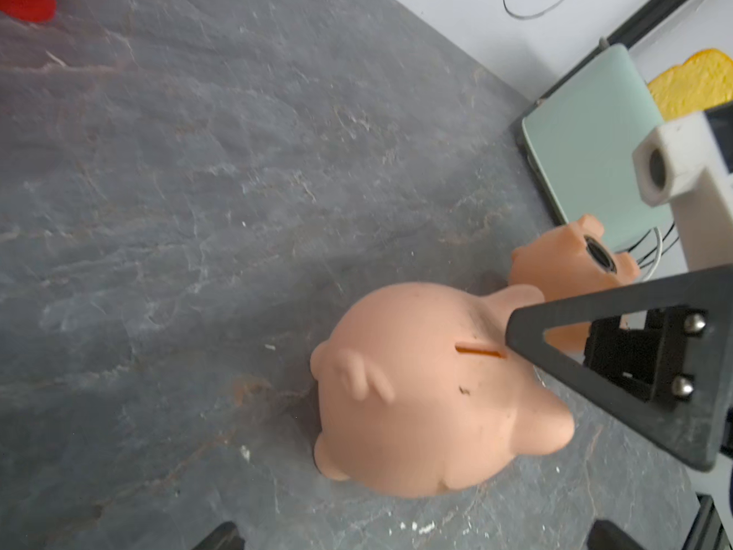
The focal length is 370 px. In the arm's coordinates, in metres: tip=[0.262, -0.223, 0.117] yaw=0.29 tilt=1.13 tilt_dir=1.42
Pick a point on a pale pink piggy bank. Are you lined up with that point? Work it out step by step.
Pale pink piggy bank: at (434, 403)
Spot straight below the gripper: (251, 529)
Error right in the image ≈ 0.030 m
Error up in the image ≈ 0.041 m
Image right, in the arm's axes = (cos(yaw), sin(yaw)) = (cos(0.29), sin(0.29)) = (0.958, 0.286)
Image up, in the arm's axes = (-sin(yaw), cos(yaw)) = (-0.286, 0.958)
Move = error right · image right + error up · image up = 0.030 · (0.958, 0.286) + 0.041 · (-0.286, 0.958) = (0.017, 0.048) m
Goal = tip + move = (0.262, -0.223) + (0.017, 0.048) = (0.279, -0.175) m
Length of the move = √(0.017² + 0.048²) = 0.051 m
Lined up (within 0.02 m)? 0.051 ≥ 0.02, so no
